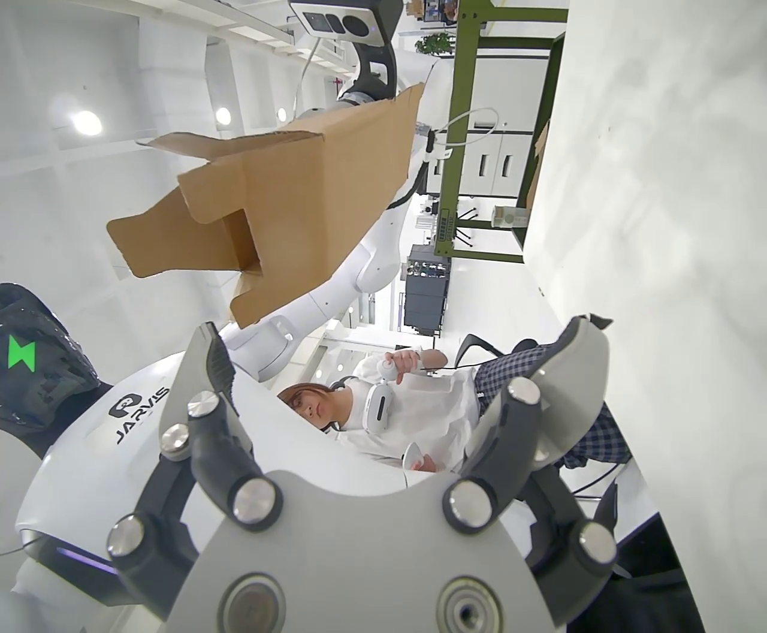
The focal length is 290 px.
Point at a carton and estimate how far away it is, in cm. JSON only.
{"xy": [278, 207], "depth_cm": 13.2}
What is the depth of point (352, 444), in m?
0.934
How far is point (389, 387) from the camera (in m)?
0.920
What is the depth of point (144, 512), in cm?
6.3
